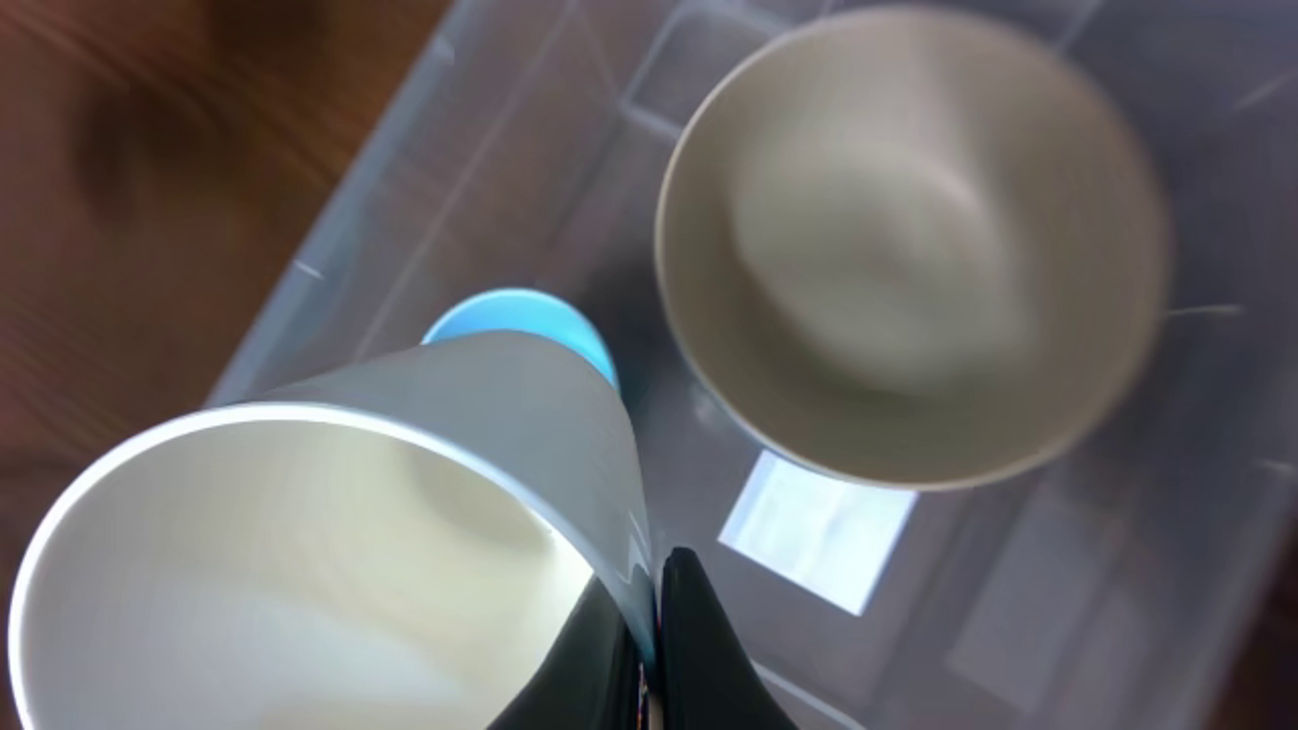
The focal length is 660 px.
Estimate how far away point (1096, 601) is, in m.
0.293
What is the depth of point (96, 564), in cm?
9.2
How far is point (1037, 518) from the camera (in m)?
0.299
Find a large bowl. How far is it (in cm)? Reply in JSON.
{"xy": [913, 220], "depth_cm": 28.4}
